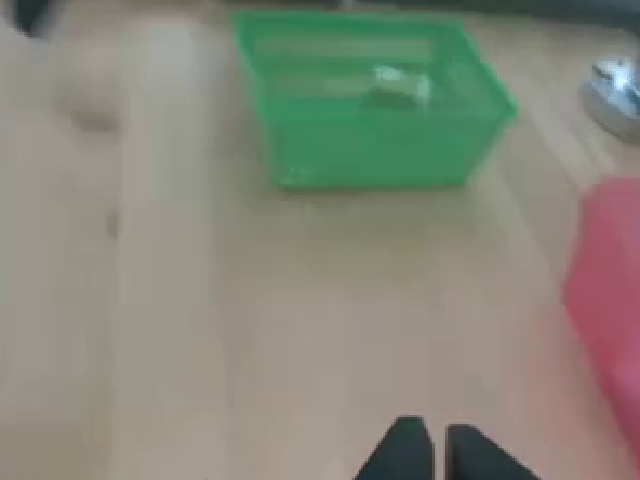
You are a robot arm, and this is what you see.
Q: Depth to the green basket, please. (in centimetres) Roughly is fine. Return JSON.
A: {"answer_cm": 38}
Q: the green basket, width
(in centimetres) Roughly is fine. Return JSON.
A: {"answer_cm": 15}
